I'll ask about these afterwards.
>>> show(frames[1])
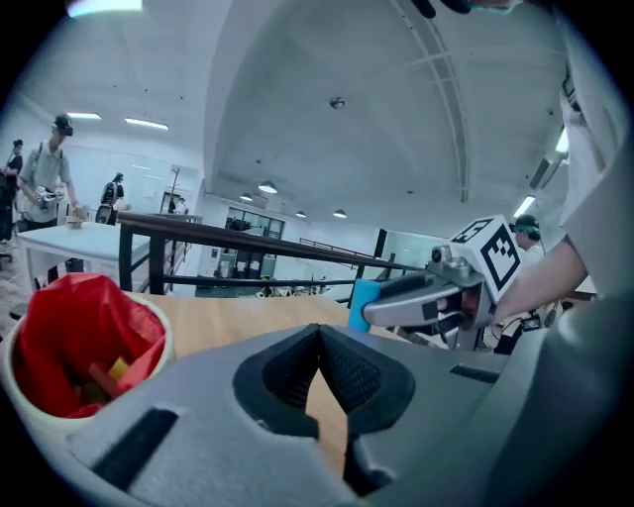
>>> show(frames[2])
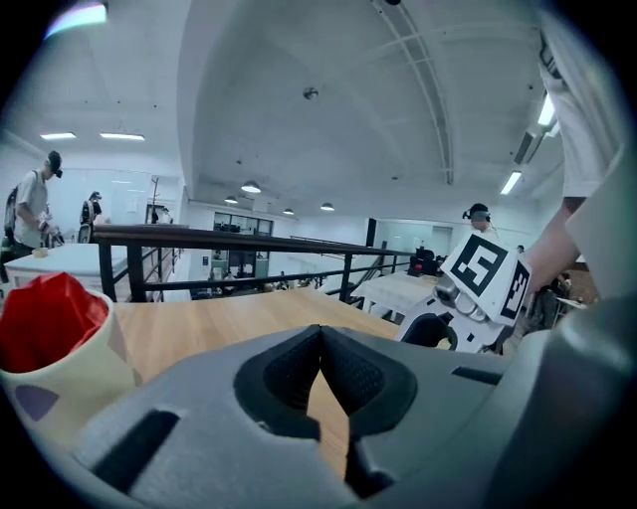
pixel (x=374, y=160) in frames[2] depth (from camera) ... 3.62 m
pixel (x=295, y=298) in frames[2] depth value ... 0.68 m
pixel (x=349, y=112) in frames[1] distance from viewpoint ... 2.08 m
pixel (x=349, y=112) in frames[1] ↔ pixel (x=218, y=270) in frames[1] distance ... 7.37 m
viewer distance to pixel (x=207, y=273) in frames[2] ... 5.65 m
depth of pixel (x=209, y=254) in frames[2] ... 5.86 m
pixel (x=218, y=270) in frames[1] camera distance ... 6.14 m
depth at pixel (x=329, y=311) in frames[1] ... 0.68 m
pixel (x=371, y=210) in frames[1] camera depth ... 5.42 m
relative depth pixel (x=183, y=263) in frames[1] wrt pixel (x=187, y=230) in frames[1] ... 1.71 m
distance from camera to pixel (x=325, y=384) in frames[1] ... 0.27 m
